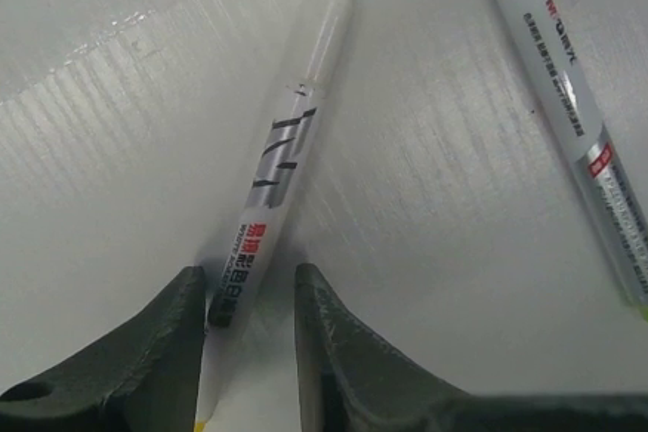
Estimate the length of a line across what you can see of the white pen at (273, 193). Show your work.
Real size ≈ 1.1 cm
Opposite edges: (250, 186), (292, 199)
Apparent size = √((292 − 250)² + (199 − 186)²) = 44 px
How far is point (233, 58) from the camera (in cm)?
13.1
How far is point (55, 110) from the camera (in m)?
0.135
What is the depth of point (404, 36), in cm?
12.9
